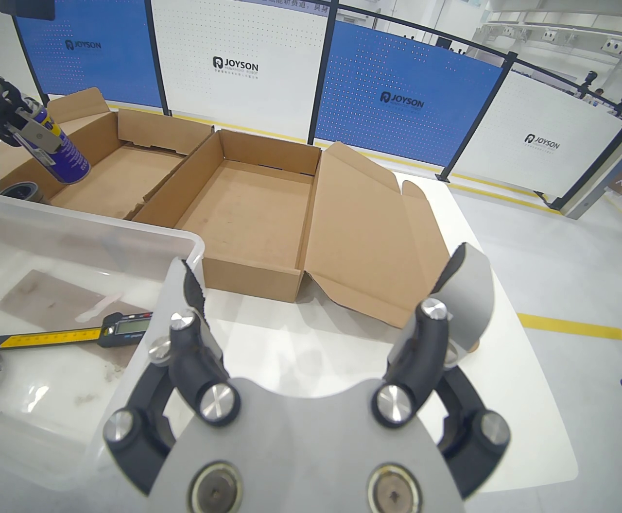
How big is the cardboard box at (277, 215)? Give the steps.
Actual span ≈ 47.5 cm
Edge pixels: (158, 190), (446, 251)
Apparent span = √((446 - 158)² + (251 - 190)²) = 294 px
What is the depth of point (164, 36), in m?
1.867
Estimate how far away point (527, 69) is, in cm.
180.6
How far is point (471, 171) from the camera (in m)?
2.391
